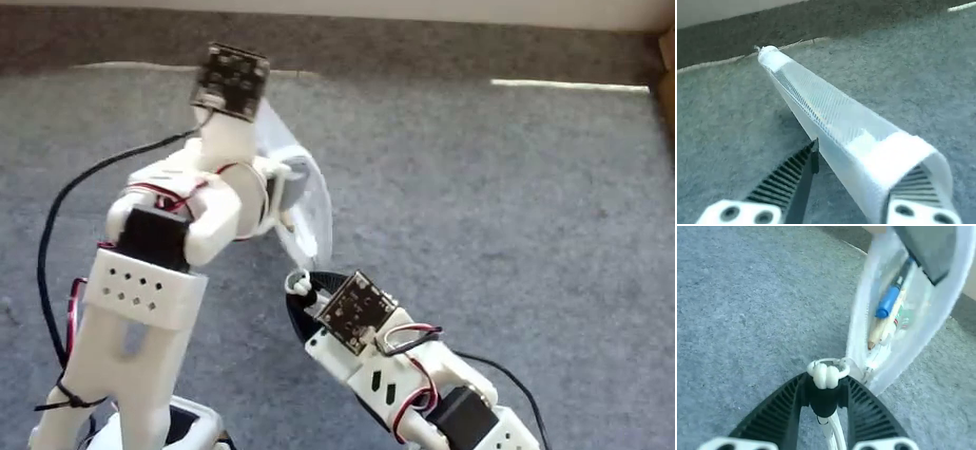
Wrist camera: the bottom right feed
### Need depth of the spot at column 827, row 342 from the camera.
~284 mm

### What's the depth of the spot at column 873, row 420 in this frame?
~88 mm

### Could you tell me how far apart the spot at column 734, row 355 and the spot at column 873, row 420 really are?
~206 mm

